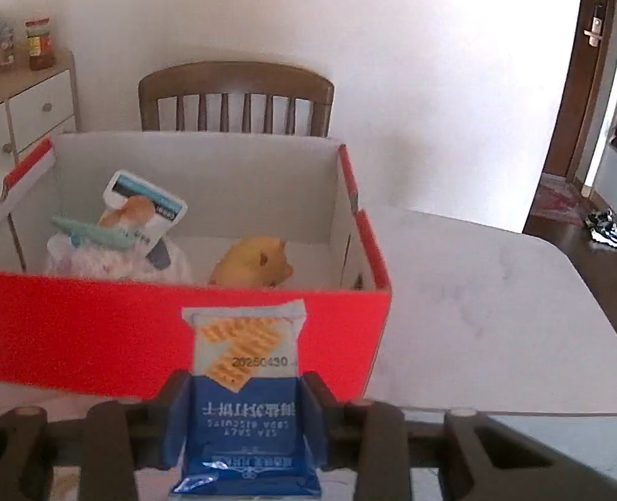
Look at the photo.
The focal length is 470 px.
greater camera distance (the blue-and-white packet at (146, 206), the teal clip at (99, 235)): blue-and-white packet
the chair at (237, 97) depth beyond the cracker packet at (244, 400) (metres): 0.952
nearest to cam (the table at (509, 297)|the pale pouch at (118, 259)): pale pouch
